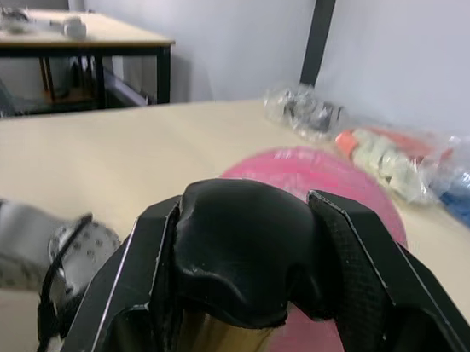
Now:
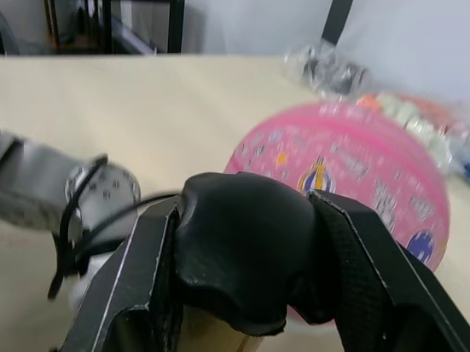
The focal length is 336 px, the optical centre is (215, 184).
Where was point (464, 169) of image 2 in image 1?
[442, 197]
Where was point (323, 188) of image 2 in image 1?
hidden
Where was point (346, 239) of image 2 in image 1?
on the gripper
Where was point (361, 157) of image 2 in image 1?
hidden
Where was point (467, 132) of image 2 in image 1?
[440, 162]
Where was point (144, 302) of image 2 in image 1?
on the gripper
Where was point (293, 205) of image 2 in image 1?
on the gripper
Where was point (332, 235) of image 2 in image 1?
on the gripper
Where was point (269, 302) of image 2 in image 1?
on the gripper
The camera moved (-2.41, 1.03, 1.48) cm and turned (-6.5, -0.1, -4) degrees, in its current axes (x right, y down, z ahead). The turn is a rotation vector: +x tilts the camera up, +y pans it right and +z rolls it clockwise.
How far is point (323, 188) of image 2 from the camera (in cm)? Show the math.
In image 1: hidden, so can't triangulate
Depth by eye ≈ 20.2 cm
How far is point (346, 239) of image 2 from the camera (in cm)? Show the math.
In image 1: it moves with the camera, so can't triangulate
Depth by eye ≈ 7.1 cm
